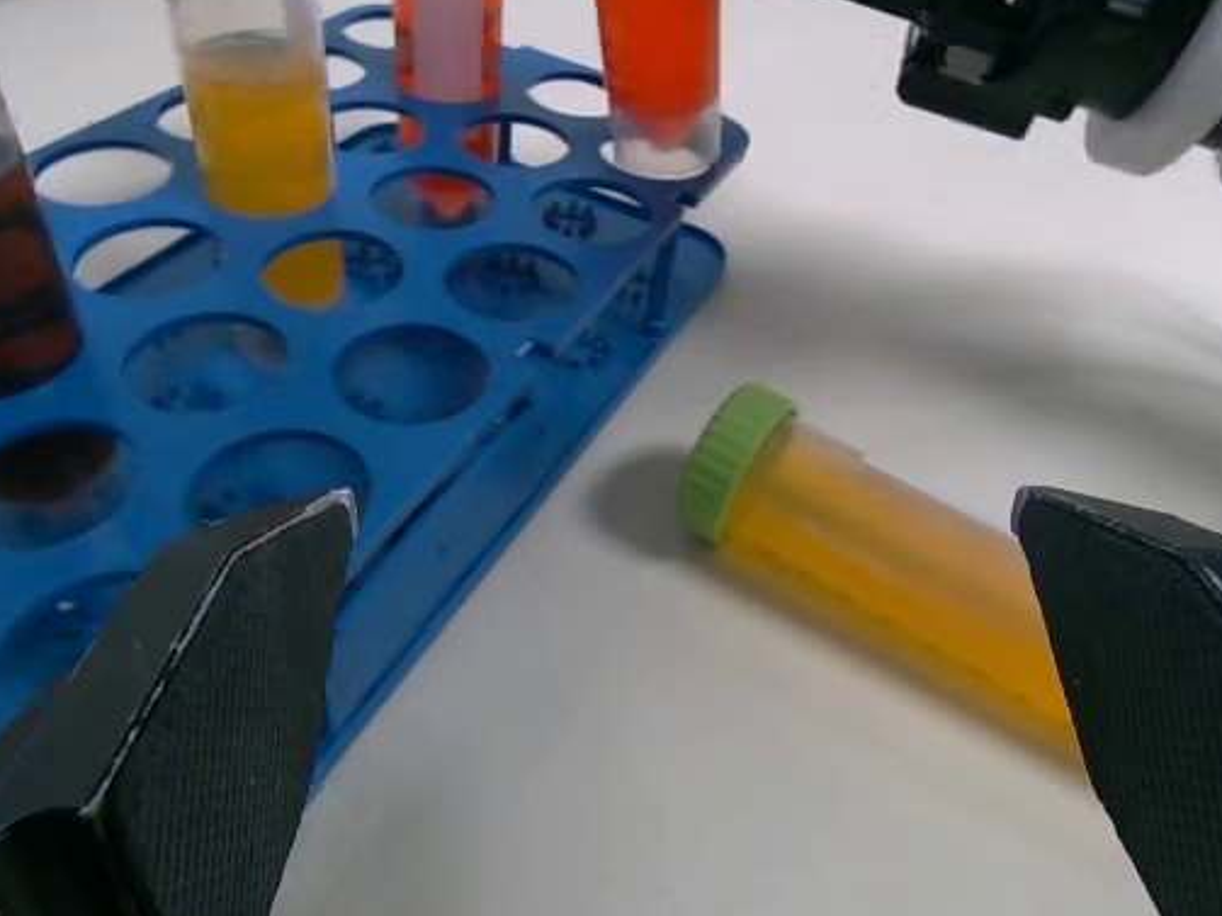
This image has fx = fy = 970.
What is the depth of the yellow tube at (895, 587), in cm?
19.6
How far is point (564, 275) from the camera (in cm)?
21.6
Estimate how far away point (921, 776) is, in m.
0.174
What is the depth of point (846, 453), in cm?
19.8
